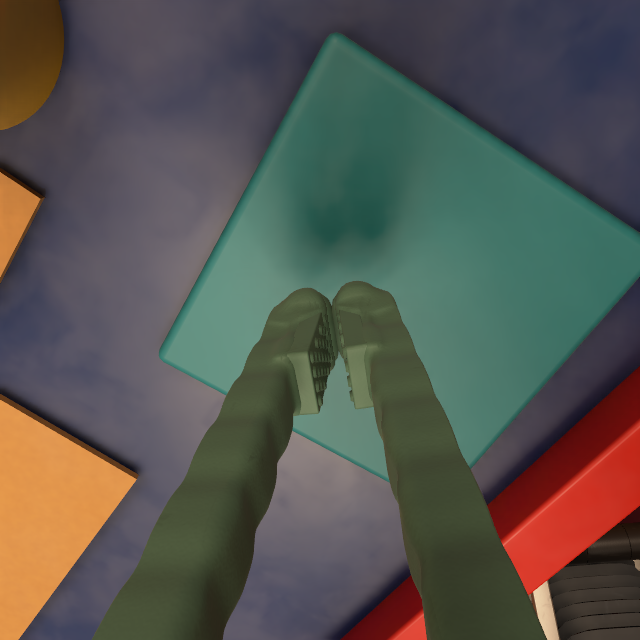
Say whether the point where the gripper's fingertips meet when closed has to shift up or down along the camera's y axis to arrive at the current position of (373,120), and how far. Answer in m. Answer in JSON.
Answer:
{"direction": "up", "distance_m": 0.069}

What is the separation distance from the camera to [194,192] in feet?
0.68

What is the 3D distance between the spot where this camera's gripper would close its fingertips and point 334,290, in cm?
4.0

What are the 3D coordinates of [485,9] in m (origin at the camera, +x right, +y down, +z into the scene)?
(0.053, -0.100, 0.180)

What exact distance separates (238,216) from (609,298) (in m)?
0.14

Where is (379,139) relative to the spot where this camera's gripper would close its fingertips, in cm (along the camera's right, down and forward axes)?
(1.5, -6.3, 1.6)

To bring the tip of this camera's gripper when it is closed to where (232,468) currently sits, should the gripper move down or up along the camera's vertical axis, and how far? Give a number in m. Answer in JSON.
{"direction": "down", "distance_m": 0.025}

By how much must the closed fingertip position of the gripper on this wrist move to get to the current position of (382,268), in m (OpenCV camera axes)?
(0.018, -0.021, 0.033)

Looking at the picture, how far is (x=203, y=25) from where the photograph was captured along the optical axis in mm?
187

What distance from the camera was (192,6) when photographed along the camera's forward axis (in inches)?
7.27

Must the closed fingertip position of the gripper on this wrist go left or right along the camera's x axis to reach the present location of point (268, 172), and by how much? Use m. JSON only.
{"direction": "left", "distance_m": 0.023}

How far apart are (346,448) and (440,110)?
13.8 centimetres

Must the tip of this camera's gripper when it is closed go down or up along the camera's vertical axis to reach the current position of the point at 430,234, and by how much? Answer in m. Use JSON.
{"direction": "up", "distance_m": 0.033}

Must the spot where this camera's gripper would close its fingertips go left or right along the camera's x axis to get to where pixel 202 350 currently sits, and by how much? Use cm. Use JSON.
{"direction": "left", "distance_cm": 5.2}

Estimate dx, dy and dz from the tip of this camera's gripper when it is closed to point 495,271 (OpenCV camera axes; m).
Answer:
(0.059, -0.020, 0.031)

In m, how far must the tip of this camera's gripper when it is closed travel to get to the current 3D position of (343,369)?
0.05

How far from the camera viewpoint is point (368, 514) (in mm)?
260

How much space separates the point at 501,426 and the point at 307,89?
150 mm

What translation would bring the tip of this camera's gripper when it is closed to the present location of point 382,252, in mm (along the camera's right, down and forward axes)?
(18, -26, 31)

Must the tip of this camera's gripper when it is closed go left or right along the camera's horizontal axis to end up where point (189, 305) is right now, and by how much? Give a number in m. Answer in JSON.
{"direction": "left", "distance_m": 0.055}
